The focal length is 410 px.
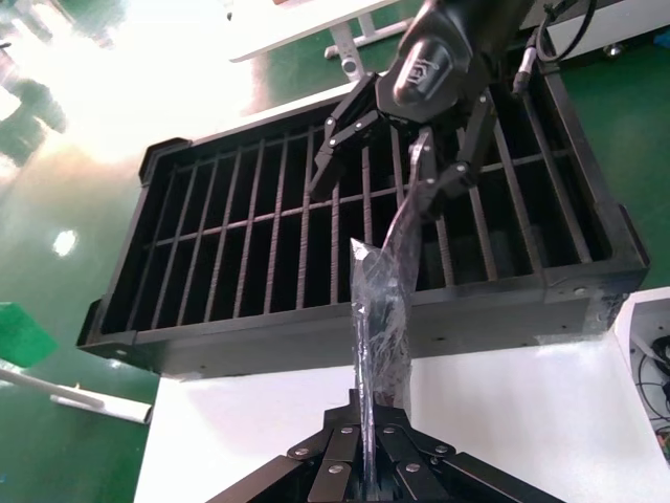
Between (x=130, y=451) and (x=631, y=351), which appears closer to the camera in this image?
(x=631, y=351)

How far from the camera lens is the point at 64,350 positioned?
1.786 m

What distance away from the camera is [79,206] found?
7.863 ft

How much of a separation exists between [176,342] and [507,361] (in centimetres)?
36.9

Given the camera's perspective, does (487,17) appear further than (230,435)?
No

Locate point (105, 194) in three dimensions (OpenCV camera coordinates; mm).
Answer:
(-1325, -321, 2375)

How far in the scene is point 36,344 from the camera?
1049mm

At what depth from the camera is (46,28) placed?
14.455 feet

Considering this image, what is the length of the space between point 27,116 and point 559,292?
421.7cm

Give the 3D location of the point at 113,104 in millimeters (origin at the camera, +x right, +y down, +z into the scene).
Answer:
(-1601, -1061, 2973)

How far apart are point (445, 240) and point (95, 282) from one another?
199.9 cm

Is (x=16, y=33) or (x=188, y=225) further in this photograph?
(x=16, y=33)

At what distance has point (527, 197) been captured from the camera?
17.42 inches

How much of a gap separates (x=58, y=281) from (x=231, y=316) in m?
2.025

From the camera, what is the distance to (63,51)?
3.905m

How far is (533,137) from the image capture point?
0.448 meters

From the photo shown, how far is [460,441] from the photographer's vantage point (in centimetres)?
43.0
